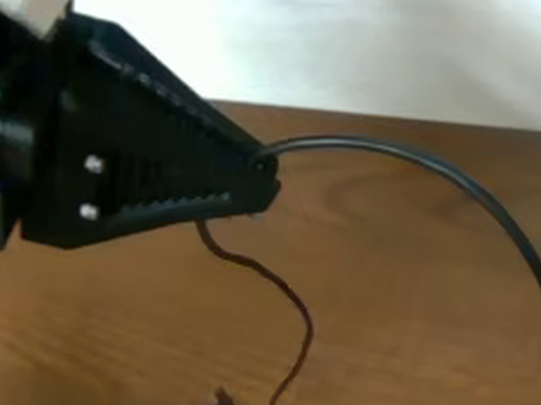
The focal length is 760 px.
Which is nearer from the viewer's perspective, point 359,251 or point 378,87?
point 359,251

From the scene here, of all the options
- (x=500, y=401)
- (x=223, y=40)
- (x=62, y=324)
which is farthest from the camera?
(x=223, y=40)

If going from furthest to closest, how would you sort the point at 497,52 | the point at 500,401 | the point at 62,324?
the point at 62,324 > the point at 497,52 > the point at 500,401

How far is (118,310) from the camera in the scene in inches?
28.90

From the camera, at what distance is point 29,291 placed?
2.549 ft

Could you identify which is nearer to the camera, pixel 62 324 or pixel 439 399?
pixel 439 399

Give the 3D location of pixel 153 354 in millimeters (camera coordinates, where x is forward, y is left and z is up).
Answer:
(694, 108, -141)

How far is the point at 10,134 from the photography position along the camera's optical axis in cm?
23.3

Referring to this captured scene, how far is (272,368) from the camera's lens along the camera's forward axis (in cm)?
65.5

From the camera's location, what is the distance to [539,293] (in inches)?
24.99

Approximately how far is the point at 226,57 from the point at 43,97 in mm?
590

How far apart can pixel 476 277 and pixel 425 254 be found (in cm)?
5.2

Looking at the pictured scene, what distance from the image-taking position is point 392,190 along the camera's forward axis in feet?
2.422

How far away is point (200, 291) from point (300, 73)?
0.809 feet

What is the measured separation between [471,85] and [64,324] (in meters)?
0.452

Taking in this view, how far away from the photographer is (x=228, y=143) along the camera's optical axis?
0.878ft

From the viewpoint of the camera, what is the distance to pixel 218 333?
0.691 meters

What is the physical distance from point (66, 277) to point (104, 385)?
0.137m

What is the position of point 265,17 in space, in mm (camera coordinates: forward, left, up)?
(744, 4, 174)

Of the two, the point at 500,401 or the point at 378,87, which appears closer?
the point at 500,401

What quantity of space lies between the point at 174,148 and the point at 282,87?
1.879 feet

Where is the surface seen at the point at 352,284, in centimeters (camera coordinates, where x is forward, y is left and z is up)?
(68.7, -7.5, -7.5)

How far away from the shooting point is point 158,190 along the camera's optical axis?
0.271 metres
